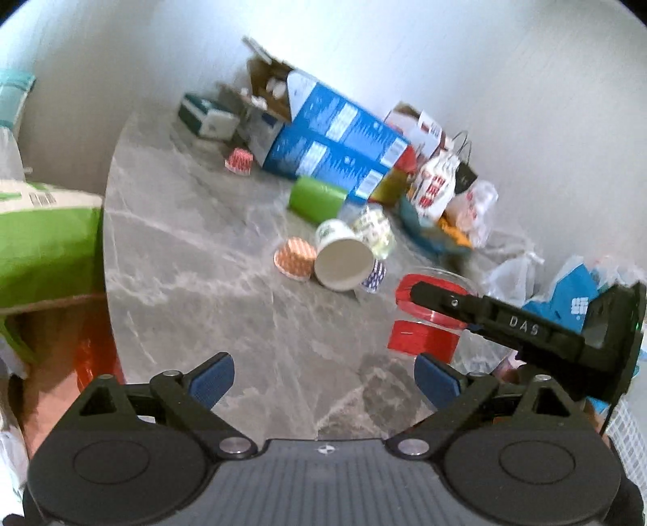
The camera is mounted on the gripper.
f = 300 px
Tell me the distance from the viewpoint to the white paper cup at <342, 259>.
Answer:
about 0.347 meters
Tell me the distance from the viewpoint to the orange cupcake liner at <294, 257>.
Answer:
about 0.331 meters
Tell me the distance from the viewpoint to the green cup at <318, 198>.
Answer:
about 0.454 meters
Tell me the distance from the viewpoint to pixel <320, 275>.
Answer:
about 0.354 meters
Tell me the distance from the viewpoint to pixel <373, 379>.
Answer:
about 0.288 meters
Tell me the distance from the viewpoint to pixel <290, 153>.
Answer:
about 0.553 meters
